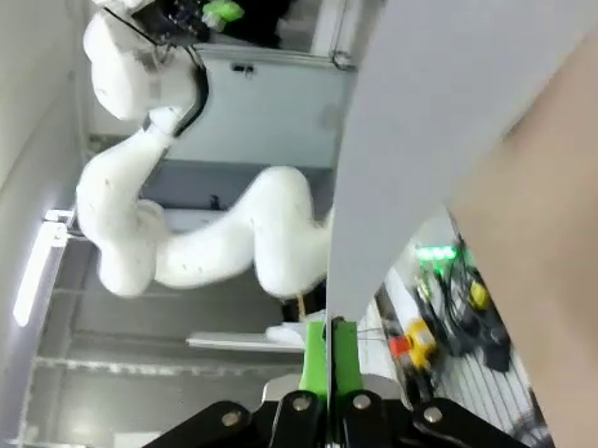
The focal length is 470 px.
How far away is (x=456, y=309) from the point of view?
824 mm

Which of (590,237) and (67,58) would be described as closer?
(590,237)

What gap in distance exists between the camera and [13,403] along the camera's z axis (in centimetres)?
270.0

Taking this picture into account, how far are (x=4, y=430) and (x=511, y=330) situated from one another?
10.979 feet

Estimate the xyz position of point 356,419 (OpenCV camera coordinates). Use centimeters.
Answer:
(1.2, 4.3, 9.6)

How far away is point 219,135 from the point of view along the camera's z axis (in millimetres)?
4723

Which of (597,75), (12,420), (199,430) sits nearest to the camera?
(199,430)

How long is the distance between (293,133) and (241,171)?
2.434 ft

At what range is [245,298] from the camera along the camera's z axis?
12.908 feet

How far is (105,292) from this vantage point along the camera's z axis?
3.624 meters

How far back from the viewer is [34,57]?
307.1 centimetres

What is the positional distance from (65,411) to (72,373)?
0.304 meters

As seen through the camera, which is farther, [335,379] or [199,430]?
[335,379]

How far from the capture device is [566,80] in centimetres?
40.3

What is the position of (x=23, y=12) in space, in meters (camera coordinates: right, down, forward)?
(-2.046, -1.522, 2.743)

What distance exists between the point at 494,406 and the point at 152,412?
9.408ft

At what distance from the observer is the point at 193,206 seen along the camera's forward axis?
16.929ft

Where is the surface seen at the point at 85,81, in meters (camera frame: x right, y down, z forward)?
(-2.113, -1.374, 4.104)

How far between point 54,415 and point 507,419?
10.305 ft

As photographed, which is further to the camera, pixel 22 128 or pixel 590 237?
pixel 22 128

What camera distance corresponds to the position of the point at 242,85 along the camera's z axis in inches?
173.19

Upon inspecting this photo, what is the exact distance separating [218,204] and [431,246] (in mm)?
4481

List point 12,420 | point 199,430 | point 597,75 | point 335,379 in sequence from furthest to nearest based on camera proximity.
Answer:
point 12,420
point 597,75
point 335,379
point 199,430
